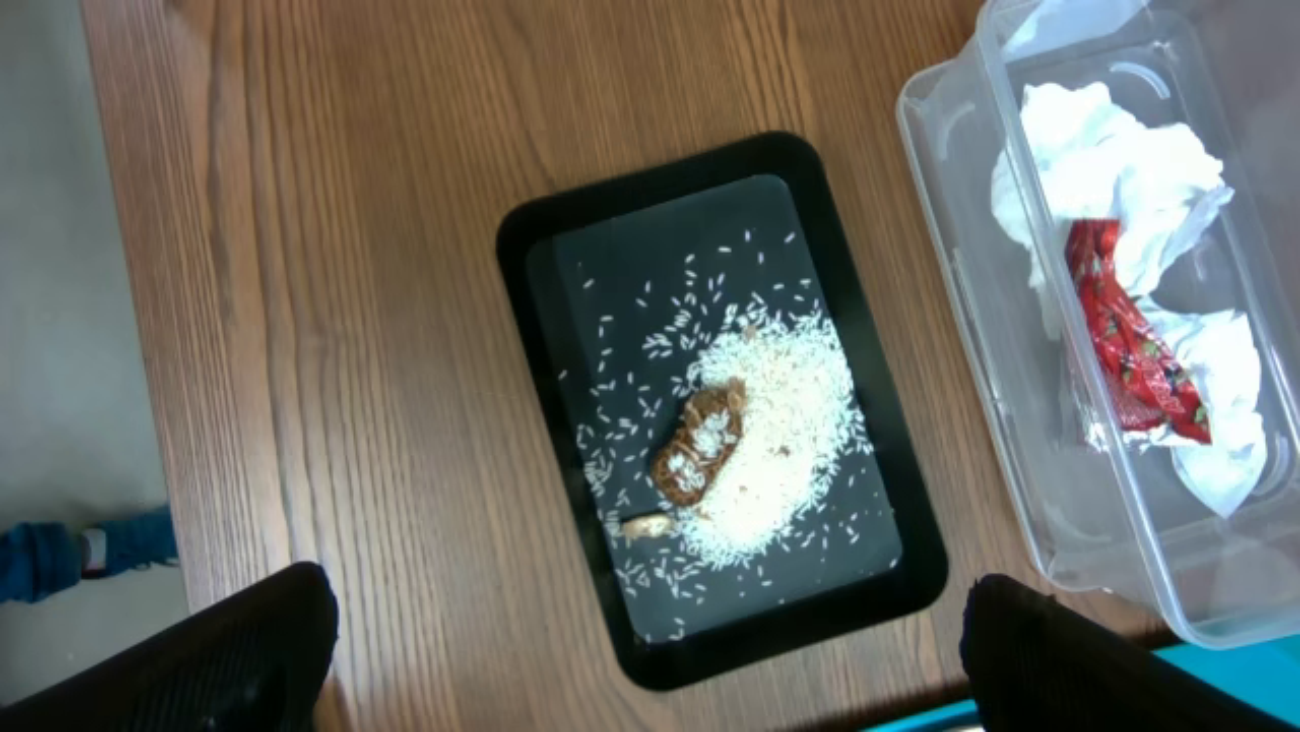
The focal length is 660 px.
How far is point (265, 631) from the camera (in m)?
0.078
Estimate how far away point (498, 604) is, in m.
0.386
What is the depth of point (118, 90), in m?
0.399
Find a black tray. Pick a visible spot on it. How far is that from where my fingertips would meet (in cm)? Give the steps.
Where the fingertips would meet: at (646, 602), depth ≈ 9.5 cm
Black tray: at (598, 240), depth ≈ 39.6 cm
Ahead = object depth − fingertip depth = 39.6 − 9.5 = 30.1 cm
Right of the fingertips ≈ -3.2 cm
Down from the fingertips ≈ -11.0 cm
Total distance = √(ahead² + right² + down²) = √(30.1² + (-3.2)² + (-11.0)²) = 32.2 cm
